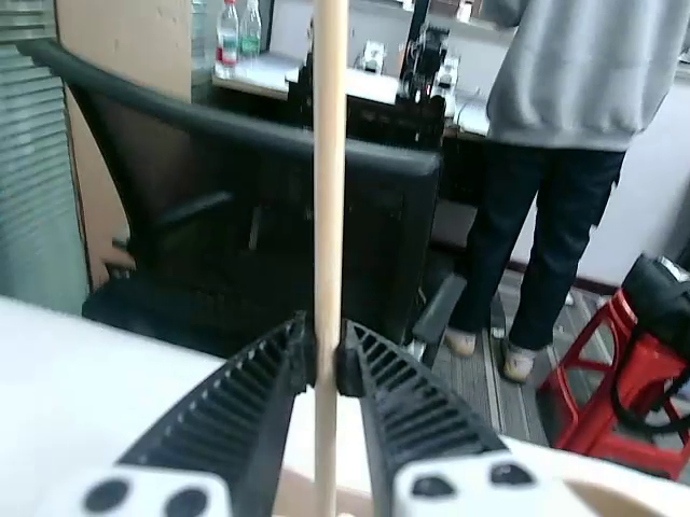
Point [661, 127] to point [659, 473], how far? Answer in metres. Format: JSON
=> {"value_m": 1.27}
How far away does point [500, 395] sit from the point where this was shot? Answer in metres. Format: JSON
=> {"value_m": 1.47}
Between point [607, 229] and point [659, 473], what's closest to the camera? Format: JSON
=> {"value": "point [659, 473]"}
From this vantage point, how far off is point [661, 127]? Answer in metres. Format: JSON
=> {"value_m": 1.86}
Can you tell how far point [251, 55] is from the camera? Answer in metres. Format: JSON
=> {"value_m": 1.49}
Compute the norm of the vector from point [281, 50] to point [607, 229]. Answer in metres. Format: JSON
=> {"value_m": 1.53}
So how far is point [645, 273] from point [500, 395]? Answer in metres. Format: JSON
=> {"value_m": 0.53}
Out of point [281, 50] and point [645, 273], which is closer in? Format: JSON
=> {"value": "point [645, 273]"}
